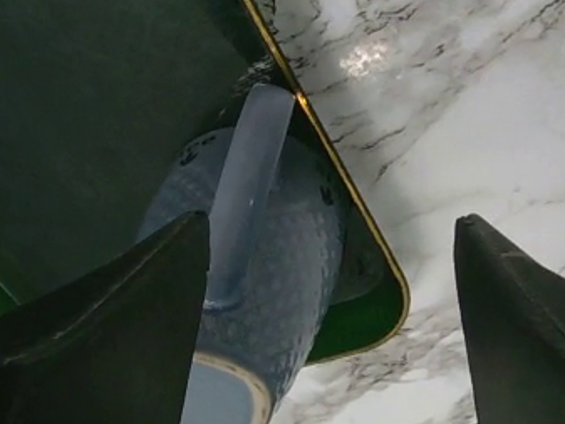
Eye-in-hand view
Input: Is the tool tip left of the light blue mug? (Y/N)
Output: N.
